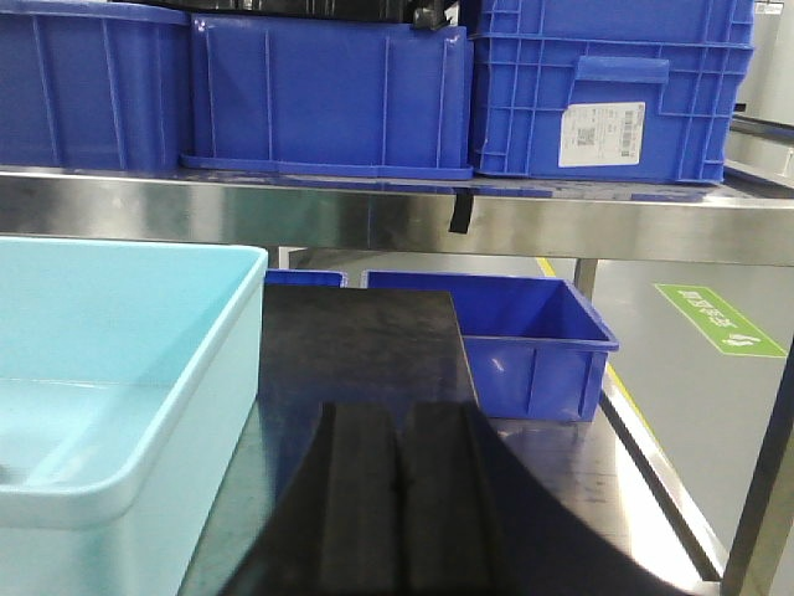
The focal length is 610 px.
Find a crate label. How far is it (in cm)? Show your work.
Pixel: (602, 133)
Opposite edges: (561, 136), (642, 133)
Apparent size = √((642 − 561)² + (136 − 133)²) = 81 px
Physical size ≈ 9.7 cm
Distance from the camera = focal length × physical size ÷ apparent size = 610 × 9.7 ÷ 81 = 73.0 cm
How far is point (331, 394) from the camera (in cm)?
44.0
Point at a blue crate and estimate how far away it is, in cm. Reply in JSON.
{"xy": [539, 347], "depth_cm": 114.9}
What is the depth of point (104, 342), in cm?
39.4
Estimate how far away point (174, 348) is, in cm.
39.6
